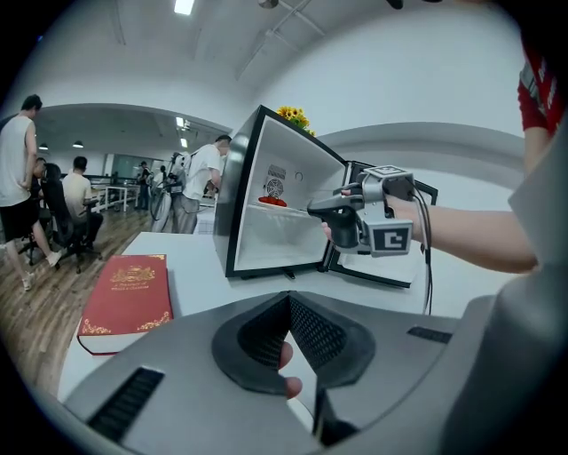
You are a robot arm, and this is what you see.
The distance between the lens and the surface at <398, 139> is 506mm.
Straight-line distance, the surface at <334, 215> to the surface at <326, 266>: 389mm.
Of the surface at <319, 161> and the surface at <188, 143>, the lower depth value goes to the surface at <319, 161>.
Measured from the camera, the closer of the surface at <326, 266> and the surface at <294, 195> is the surface at <326, 266>.
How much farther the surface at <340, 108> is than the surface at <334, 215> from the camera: 397mm.
